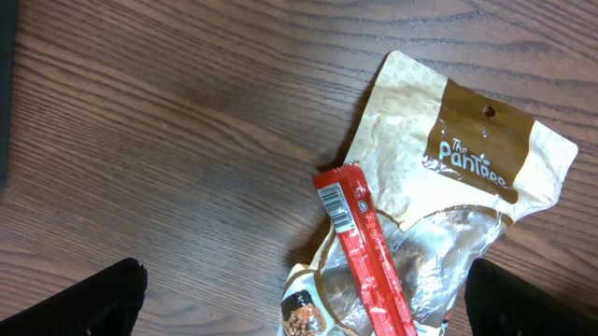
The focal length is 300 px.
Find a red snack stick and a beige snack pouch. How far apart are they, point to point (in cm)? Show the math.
Red snack stick: at (341, 185), depth: about 20.1 cm
Beige snack pouch: at (465, 163), depth: about 19.3 cm
Offset across the image: about 8.0 cm
Depth offset = 20.1 - 19.3 = 0.8 cm
Straight-line distance = sqrt(offset across the image^2 + depth offset^2) = sqrt(8.0^2 + 0.8^2) = 8.0 cm
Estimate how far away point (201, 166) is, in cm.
21.9
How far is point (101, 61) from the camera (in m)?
0.199
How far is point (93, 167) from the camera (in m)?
0.220
